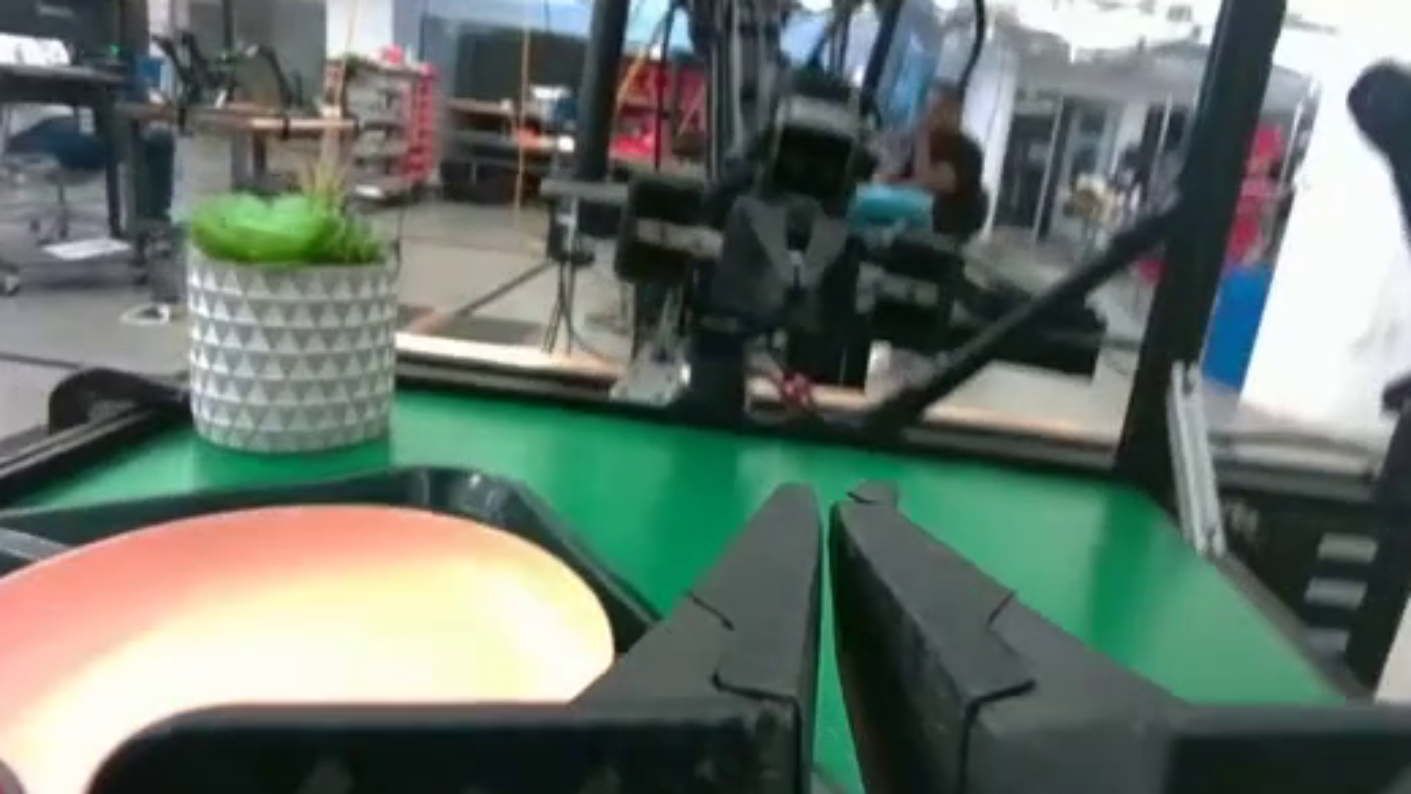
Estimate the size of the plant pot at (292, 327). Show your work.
Physical size ≈ 12.6 cm
Edges: (292, 267), (292, 450)
Size in pixels = 450 - 267 = 183 px
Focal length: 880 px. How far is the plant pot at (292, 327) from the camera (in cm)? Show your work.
Depth = focal length * physical size / size in pixels = 880 * 12.6 / 183 = 60.6 cm
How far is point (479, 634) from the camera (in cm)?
41.8
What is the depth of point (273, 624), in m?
0.415
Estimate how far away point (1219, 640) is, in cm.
51.6
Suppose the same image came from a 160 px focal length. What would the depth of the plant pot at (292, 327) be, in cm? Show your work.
Depth = focal length * physical size / size in pixels = 160 * 12.6 / 183 = 11.0 cm
